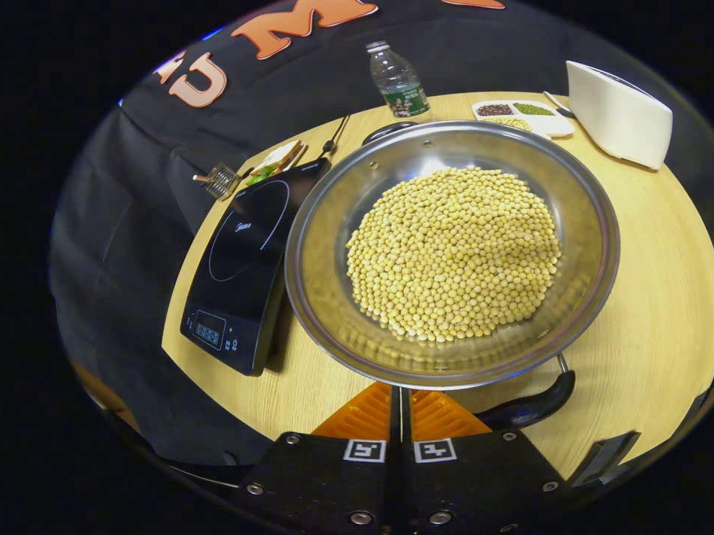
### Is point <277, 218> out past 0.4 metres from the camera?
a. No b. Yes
a

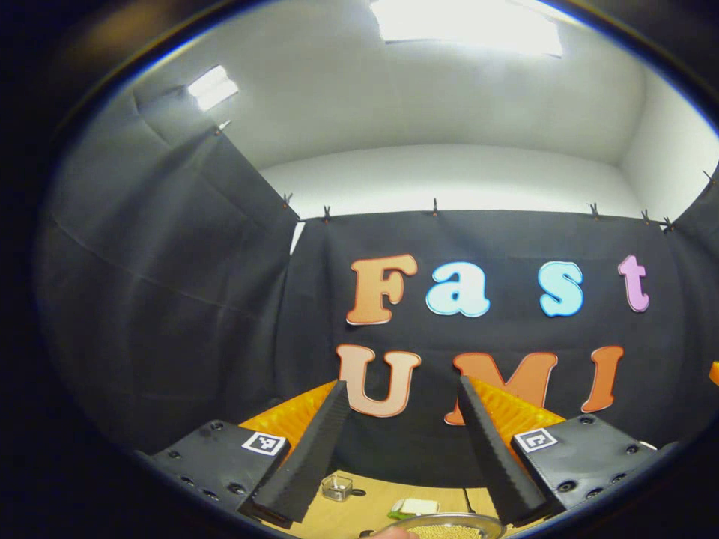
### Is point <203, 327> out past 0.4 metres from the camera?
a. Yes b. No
a

